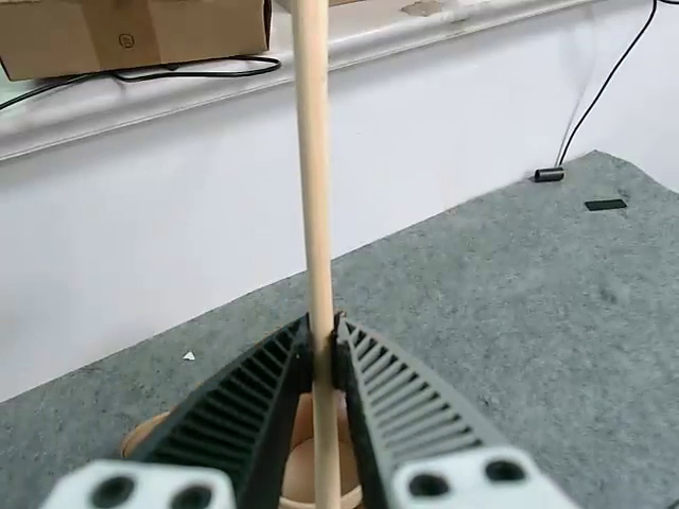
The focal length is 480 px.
Checking the spot at pixel 410,85 against the wooden chopstick at 311,159, the one with less depth is the wooden chopstick at 311,159.
The range from the camera to the white wall at 158,212 is 17 inches.
The spot at pixel 183,195 has a depth from the camera of 17 inches.
From the viewpoint of this photo, the spot at pixel 639,58 is 25 inches away.
In the comparison between the spot at pixel 416,273 and the spot at pixel 160,138, the closer to the camera is the spot at pixel 160,138.
In this image, the depth of the spot at pixel 439,213 is roughly 25 inches.
The spot at pixel 444,176 has a depth from the camera of 23 inches.
The actual distance between the wooden chopstick at 311,159 and the white wall at 158,212 is close to 14 inches.
